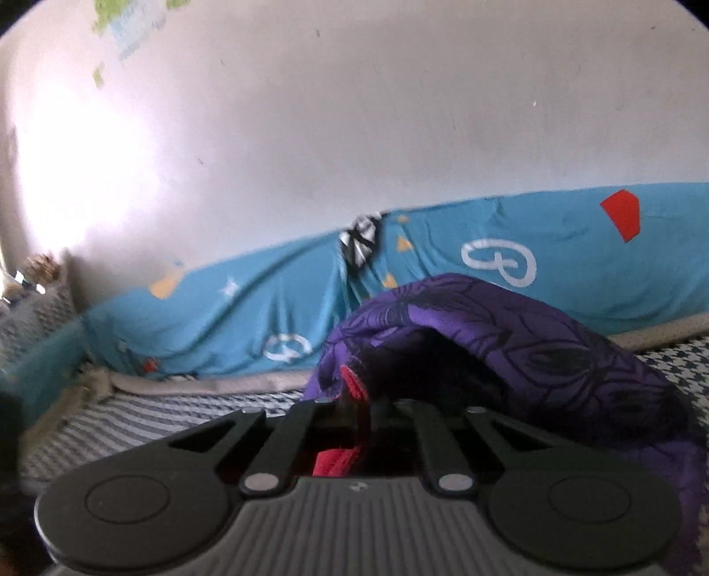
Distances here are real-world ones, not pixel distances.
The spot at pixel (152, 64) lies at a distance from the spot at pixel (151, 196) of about 28 cm.
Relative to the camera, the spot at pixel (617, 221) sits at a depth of 25 cm.
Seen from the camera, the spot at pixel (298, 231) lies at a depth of 49 cm.
